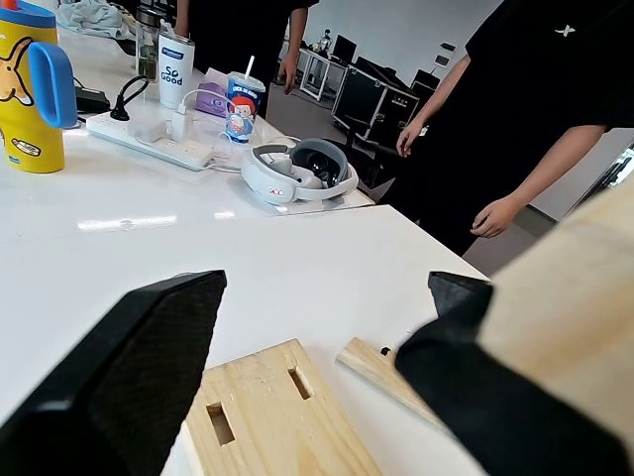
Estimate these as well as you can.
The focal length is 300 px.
Q: Does the spot at <556, 412> fall at a range of less than 8 centimeters from the camera? Yes or no?
A: Yes.
Q: So how far away from us is the spot at <347, 183> in this picture?
A: 70.3 centimeters.
Q: Find the depth of the spot at <181, 383>.
A: 7.2 centimeters.
Q: Measure how far the spot at <347, 183> and the spot at <454, 328> are from each other.
A: 66.3 centimeters.
Q: What's the 3D distance the spot at <181, 383> to the spot at <385, 218>?
A: 74.1 centimeters.
Q: Can you tell how far the spot at <329, 404> is from the camera?
A: 29.7 centimeters.
